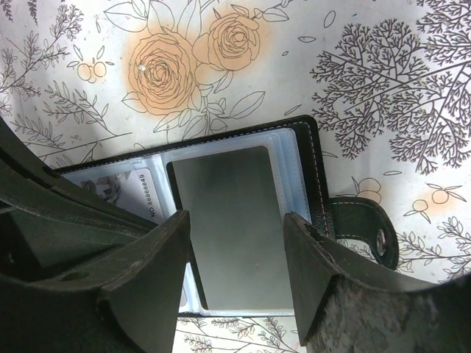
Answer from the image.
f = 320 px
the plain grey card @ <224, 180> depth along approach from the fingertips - 0.023 meters.
